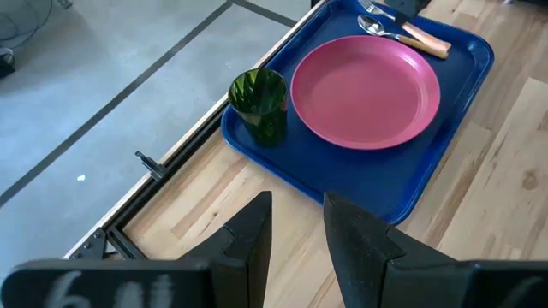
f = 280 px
Is the camera closer to the spot at pixel [255, 51] than to the spot at pixel [380, 37]?
A) No
B) Yes
A
Is the camera closer to the spot at pixel [77, 187] than to the spot at pixel [302, 269]?
A) Yes
B) No
B
Is the camera closer to the spot at pixel [431, 194] than to the spot at pixel [111, 153]?
A) Yes
B) No
A
How long would a straight line from the spot at pixel [431, 209] to the spot at pixel [380, 37] be?
A) 54.6 centimeters
B) 33.0 centimeters
B
How far back from the lens is the spot at pixel [431, 209]?
A) 25.1 centimeters
B) 41.5 centimeters
B
